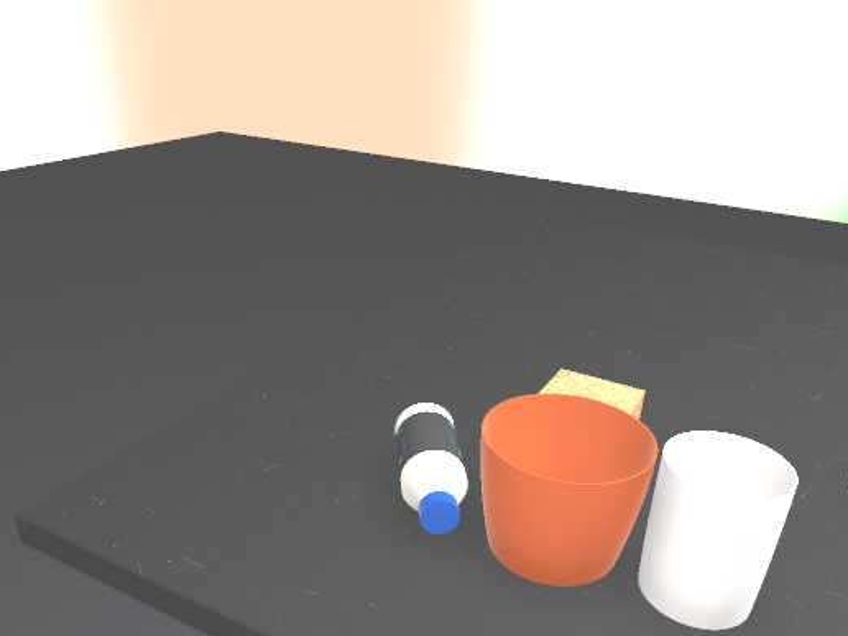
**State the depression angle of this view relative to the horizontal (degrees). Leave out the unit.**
22

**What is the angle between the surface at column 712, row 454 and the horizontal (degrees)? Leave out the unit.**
90

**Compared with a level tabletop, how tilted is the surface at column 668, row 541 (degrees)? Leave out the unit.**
89

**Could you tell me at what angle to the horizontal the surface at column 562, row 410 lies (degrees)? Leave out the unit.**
87

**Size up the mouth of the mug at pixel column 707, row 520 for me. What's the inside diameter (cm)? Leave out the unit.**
7.9

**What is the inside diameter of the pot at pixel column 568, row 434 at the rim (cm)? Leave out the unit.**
12.0

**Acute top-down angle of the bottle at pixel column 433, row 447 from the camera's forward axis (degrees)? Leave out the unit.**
6

